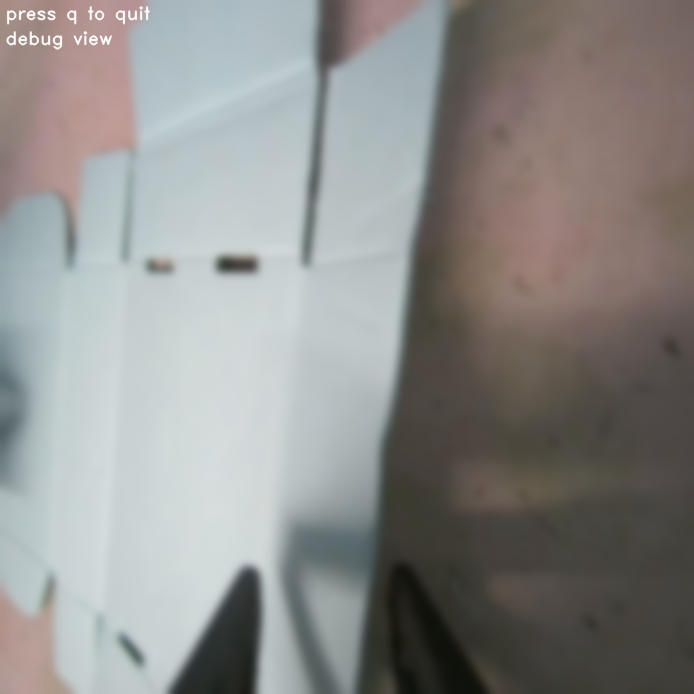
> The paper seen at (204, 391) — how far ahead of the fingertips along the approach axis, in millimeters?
54 millimeters.
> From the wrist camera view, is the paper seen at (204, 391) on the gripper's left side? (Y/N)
Y.
